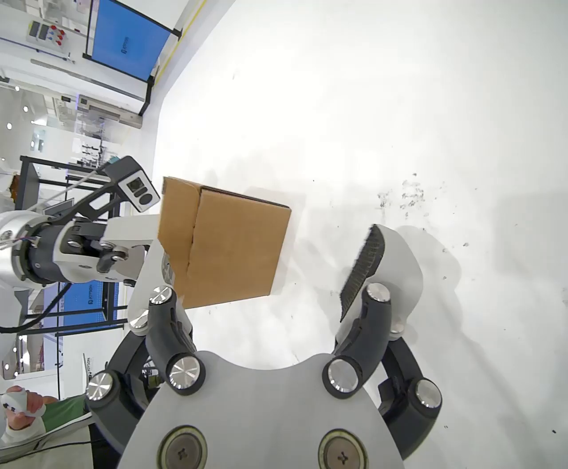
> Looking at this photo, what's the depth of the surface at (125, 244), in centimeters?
~15.5 centimetres
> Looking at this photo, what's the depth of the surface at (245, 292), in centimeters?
~17.1 centimetres
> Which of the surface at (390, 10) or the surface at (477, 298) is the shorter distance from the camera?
The surface at (477, 298)
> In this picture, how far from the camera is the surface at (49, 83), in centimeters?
~274.1 centimetres
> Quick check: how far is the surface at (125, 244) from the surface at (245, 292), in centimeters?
~9.6 centimetres
